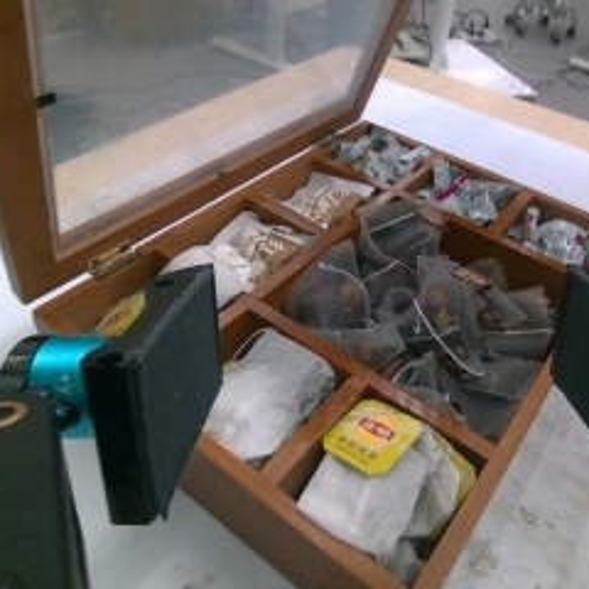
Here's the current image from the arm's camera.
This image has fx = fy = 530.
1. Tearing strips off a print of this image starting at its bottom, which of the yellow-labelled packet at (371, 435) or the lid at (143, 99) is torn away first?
The yellow-labelled packet.
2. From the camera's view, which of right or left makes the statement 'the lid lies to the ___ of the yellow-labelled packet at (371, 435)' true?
Left.
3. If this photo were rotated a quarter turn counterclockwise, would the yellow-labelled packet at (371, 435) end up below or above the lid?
Above.
